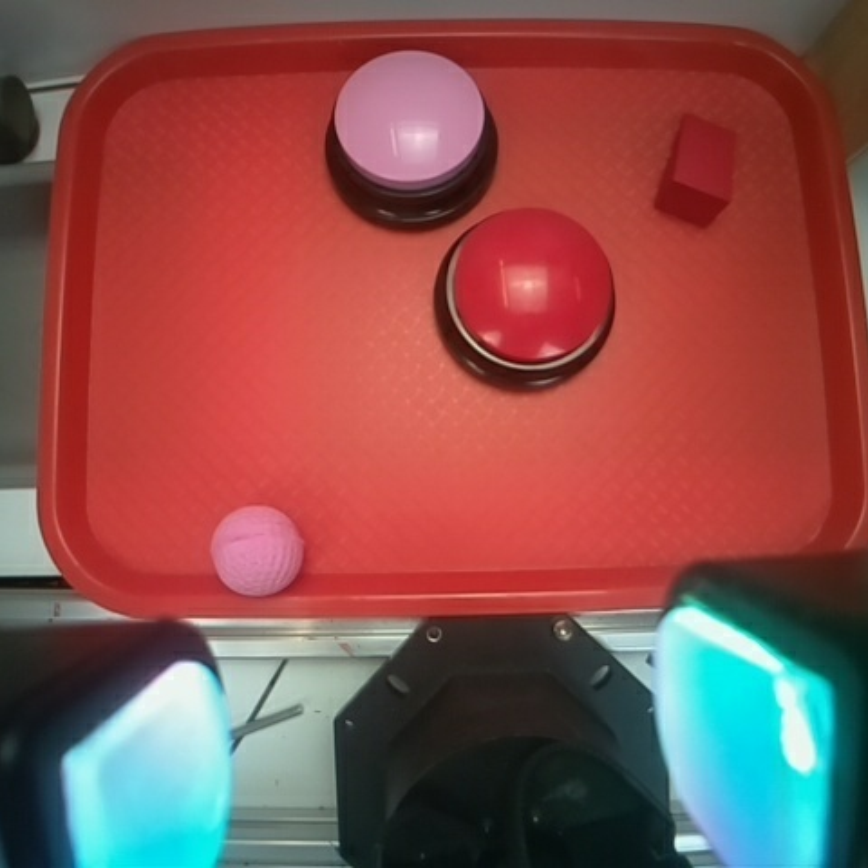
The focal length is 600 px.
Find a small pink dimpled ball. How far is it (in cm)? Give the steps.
Location: (257, 548)
Edges: (210, 552), (302, 552)
Size in pixels = 302 - 210 = 92 px
Actual size: about 4.1 cm
Depth = focal length * actual size / size in pixels = 600 * 4.1 / 92 = 26.7 cm
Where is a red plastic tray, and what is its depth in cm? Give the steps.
Location: (225, 326)
Edges: (46, 322), (863, 316)
Size in pixels = sqrt((863 - 46)^2 + (322 - 316)^2) = 817 px
Actual size: about 42.1 cm
Depth = focal length * actual size / size in pixels = 600 * 42.1 / 817 = 30.9 cm
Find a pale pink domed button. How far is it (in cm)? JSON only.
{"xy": [411, 118], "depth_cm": 28.6}
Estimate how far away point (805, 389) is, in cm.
30.6
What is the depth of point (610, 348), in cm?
30.7
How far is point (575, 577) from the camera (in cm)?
29.1
